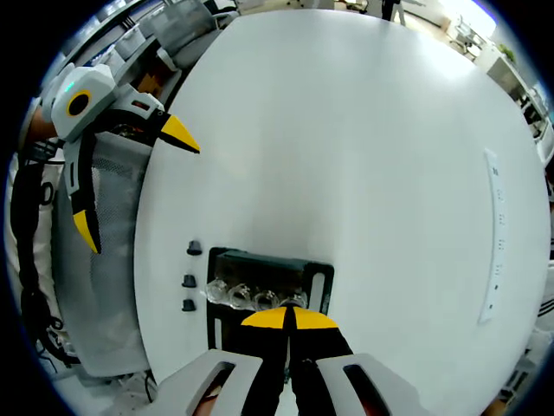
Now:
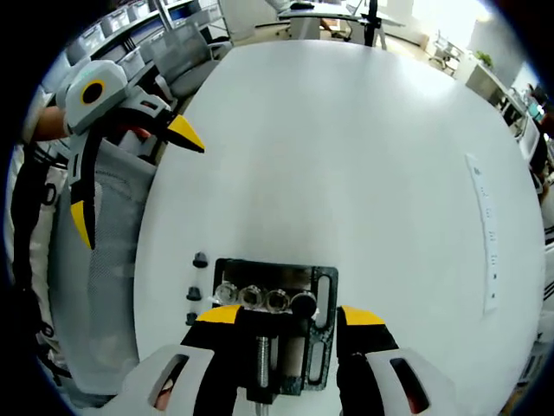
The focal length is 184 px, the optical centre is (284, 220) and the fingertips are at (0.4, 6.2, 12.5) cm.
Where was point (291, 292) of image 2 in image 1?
[280, 293]
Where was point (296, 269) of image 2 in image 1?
[287, 269]
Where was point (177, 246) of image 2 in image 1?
[173, 232]
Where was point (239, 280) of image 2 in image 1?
[229, 277]
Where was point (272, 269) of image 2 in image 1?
[262, 268]
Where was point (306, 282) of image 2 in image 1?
[297, 284]
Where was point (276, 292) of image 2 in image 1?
[265, 295]
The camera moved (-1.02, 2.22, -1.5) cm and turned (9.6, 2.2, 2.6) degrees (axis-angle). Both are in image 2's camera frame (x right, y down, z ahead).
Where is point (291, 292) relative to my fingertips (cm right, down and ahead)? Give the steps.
In image 1: (280, 293)
Lens distortion: small
Without the rotation = (280, 293) rotated by (-9.6, -2.2, -2.6) degrees = (277, 332)
Shift in y = 332 - 292 = 40 px
Pixels from centre = 332 - 220 = 112 px
Depth = (focal length * move down - pixels from centre * move ahead) / shift = (184 * 2.22 - 112 * (-1.5)) / 40 = (408.48 - (-168)) / 40 = 576.48 / 40 = 14.4 cm
Right of the camera: about 0.5 cm
Down from the camera: about 6.0 cm
From the fingertips = (right, down, depth) - fingertips = (0.5, 6.0, 14.4) - (0.4, 6.2, 12.5) = (0.1, -0.2, 1.9) cm
Is that point where the fingertips would close? no
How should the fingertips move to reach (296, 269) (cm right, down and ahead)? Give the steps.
In image 1: (287, 269)
Lens distortion: small
Without the rotation = (287, 269) rotated by (-9.6, -2.2, -2.6) degrees = (283, 304)
Shift in y = 304 - 269 = 35 px
Pixels from centre = 304 - 220 = 84 px
Depth = (focal length * move down - pixels from centre * move ahead) / shift = (184 * 2.22 - 84 * (-1.5)) / 35 = (408.48 - (-126)) / 35 = 534.48 / 35 = 15.3 cm
Right of the camera: about 1.0 cm
Down from the camera: about 4.3 cm
From the fingertips = (right, down, depth) - fingertips = (1.0, 4.3, 15.3) - (0.4, 6.2, 12.5) = (0.6, -1.9, 2.8) cm
Is that point where the fingertips would close? no
